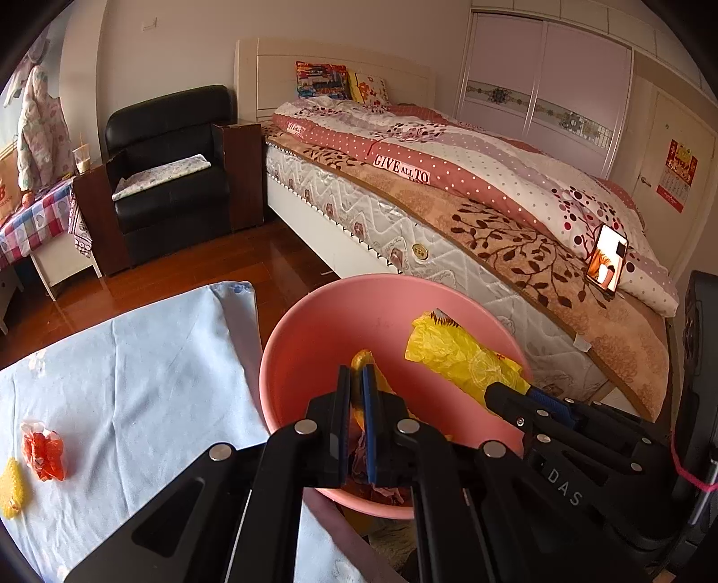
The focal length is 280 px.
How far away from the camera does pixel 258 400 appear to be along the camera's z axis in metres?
0.196

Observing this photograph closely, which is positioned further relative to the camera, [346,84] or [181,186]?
[346,84]

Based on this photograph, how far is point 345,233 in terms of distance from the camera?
0.826 m

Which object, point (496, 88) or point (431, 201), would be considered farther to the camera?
point (496, 88)

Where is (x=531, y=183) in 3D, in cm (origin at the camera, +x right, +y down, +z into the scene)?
(37.0, -25.9, 46.2)

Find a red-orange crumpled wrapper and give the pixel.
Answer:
[45,451]

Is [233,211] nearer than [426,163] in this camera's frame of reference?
No

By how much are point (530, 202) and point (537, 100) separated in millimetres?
2460

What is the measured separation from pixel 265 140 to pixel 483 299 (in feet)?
3.820

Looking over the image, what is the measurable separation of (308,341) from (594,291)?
47.7 cm

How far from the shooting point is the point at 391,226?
64.4 centimetres

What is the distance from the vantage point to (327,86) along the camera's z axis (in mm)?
1390

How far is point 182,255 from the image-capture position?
3.668 feet

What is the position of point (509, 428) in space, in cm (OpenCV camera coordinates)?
(13.0, 10.6, 19.4)

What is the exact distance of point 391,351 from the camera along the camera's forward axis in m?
0.338

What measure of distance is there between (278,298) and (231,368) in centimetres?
82.3

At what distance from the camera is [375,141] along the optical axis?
68.2 centimetres

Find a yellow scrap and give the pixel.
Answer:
(11, 488)

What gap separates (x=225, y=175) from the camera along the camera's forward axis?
41.44 inches
